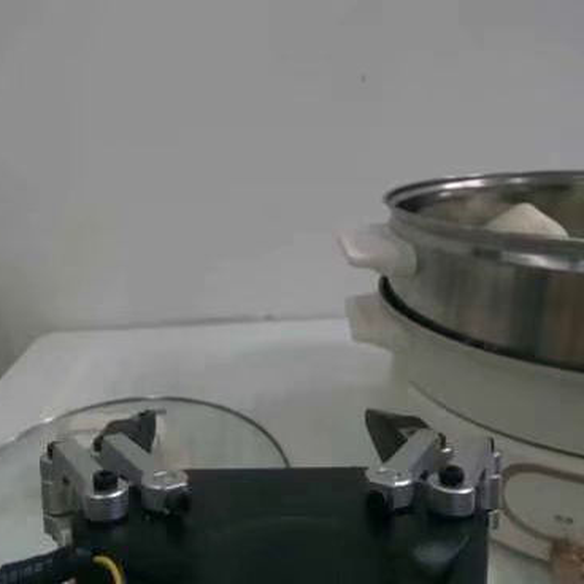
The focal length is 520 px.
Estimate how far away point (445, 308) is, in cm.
33.1
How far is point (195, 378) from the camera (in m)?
0.611
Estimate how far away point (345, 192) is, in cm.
70.2
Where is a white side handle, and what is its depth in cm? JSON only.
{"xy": [376, 249], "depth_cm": 36.3}
